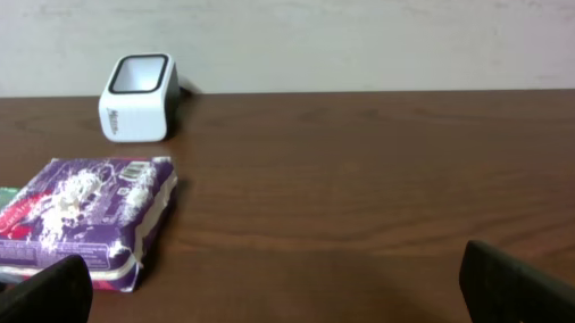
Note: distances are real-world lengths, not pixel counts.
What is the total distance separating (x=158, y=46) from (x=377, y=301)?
0.494 meters

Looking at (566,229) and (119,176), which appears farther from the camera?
(566,229)

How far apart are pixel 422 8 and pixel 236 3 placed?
0.886 ft

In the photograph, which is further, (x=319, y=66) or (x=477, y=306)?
(x=319, y=66)

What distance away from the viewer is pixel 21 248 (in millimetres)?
261

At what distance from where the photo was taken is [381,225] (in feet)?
1.147

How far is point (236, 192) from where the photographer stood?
394mm

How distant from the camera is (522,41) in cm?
55.6

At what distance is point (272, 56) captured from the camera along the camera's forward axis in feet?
1.897

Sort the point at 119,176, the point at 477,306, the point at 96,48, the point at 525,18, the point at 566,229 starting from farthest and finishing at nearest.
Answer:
the point at 96,48
the point at 525,18
the point at 566,229
the point at 119,176
the point at 477,306

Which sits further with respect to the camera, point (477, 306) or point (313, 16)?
point (313, 16)

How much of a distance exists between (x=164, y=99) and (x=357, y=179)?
260 mm

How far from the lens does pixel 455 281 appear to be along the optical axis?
0.975ft

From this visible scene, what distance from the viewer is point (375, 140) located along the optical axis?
479 mm

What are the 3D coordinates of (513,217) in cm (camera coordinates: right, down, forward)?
(20.9, 5.2, 35.6)

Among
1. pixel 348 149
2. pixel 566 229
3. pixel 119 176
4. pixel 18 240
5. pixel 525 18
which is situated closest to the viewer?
pixel 18 240

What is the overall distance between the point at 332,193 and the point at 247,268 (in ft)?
0.414

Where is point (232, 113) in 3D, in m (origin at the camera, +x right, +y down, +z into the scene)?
(-0.084, -0.073, 0.553)

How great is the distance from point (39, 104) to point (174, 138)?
11.83 inches

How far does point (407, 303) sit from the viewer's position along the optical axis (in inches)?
11.11

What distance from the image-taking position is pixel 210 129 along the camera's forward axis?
0.513 metres

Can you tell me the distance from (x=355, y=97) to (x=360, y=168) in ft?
0.663

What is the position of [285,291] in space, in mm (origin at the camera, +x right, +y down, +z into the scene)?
(-2, 101, 291)
